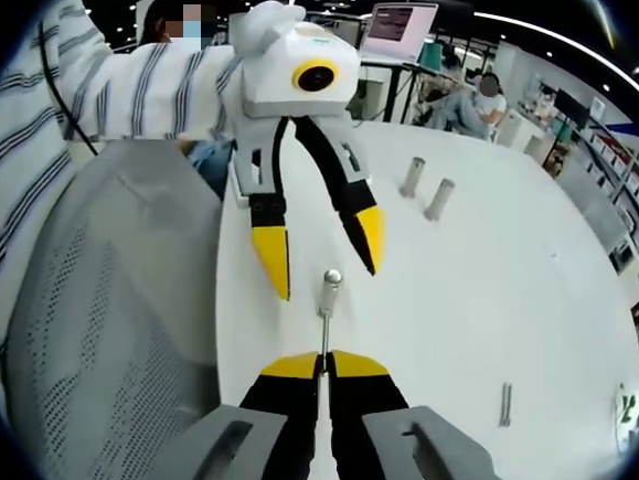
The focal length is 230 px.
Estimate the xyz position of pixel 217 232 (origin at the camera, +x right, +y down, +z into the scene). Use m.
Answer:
(-0.133, -0.011, 0.288)

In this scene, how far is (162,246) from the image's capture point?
0.200 meters

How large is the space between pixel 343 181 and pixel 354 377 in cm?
12.8

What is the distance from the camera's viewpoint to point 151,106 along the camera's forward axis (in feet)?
0.506

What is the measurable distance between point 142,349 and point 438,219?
386 mm

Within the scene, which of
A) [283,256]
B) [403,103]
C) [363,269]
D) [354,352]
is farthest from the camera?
[403,103]

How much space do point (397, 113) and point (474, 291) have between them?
206.5 cm

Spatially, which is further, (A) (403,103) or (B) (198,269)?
(A) (403,103)

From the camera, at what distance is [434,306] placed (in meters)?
0.224

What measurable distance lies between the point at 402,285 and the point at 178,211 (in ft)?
0.873

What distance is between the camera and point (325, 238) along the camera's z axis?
0.274 m

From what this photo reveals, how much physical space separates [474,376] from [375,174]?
0.327 metres

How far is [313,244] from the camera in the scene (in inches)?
10.57

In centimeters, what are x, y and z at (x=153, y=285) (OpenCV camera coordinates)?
(-15.3, 4.0, 17.5)

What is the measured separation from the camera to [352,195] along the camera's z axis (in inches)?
6.47

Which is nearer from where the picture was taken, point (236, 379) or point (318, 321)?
point (236, 379)

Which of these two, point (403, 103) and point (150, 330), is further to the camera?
point (403, 103)

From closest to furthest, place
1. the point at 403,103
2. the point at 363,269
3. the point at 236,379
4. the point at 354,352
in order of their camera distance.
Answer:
the point at 236,379 < the point at 354,352 < the point at 363,269 < the point at 403,103

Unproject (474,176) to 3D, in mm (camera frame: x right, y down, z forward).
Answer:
(343, -146, 427)

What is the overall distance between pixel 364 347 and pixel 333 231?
142mm

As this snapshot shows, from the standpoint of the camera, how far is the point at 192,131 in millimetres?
190

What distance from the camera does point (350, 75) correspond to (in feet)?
0.394

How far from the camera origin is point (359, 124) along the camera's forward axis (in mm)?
522
